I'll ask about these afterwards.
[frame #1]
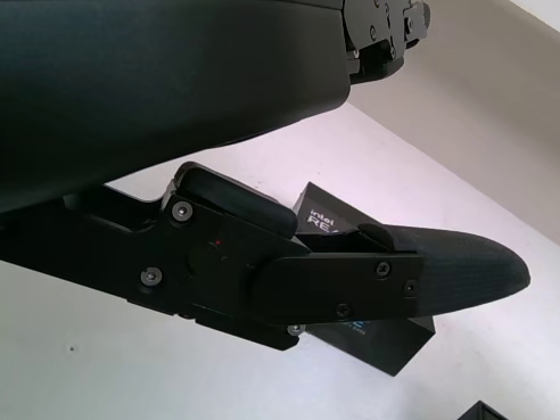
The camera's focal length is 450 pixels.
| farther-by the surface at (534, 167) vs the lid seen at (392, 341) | 30.9 cm |
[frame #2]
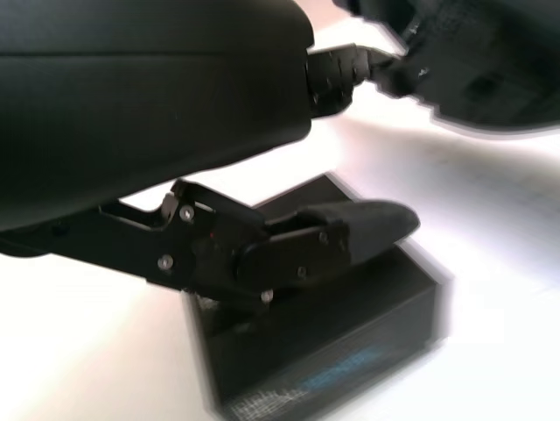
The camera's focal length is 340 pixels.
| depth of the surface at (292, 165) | 28.9 cm |
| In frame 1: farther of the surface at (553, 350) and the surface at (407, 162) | The surface at (407, 162) |
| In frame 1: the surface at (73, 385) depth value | 15.6 cm |
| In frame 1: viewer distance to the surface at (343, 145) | 43.4 cm |
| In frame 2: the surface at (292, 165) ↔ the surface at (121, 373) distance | 19.0 cm |
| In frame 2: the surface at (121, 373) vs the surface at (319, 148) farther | The surface at (319, 148) |
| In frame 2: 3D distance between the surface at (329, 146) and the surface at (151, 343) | 19.9 cm |
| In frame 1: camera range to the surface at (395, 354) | 21.7 cm |
